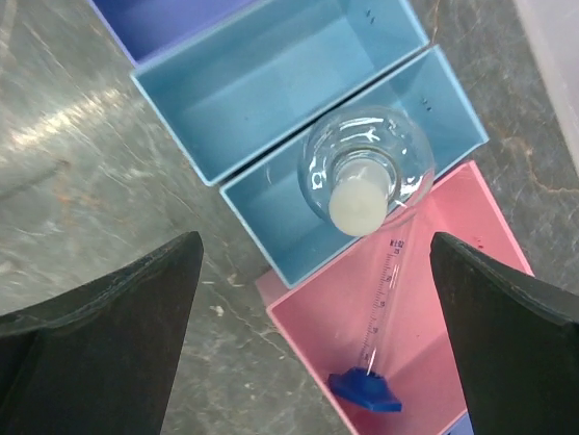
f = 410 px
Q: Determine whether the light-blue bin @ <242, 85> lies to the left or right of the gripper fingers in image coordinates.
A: left
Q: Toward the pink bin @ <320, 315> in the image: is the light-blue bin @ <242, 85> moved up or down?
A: down
